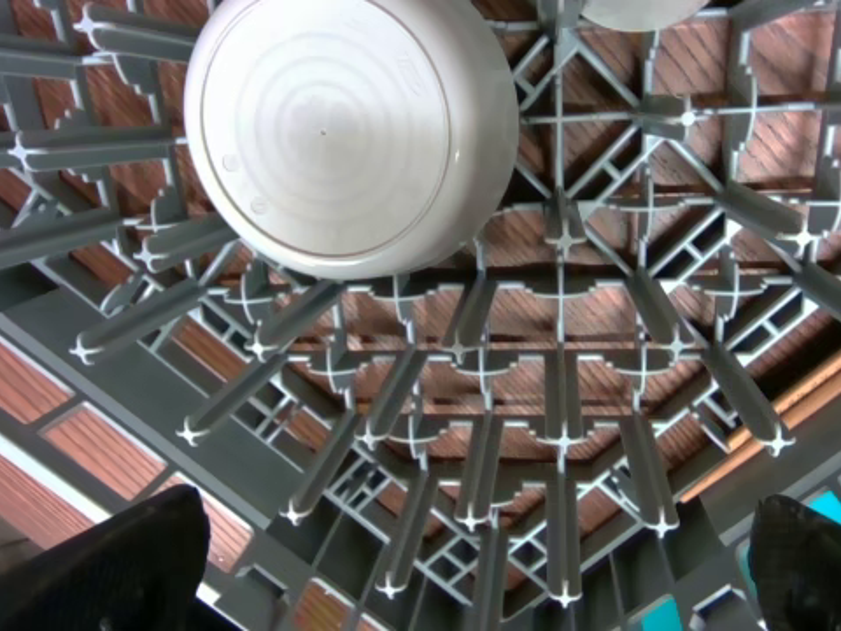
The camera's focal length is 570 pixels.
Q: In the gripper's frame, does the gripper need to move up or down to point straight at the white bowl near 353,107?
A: Go up.
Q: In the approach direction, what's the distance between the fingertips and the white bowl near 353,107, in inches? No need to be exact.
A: 4 in along the approach axis.
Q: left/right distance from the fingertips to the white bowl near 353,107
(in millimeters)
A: Estimate: 39 mm left.
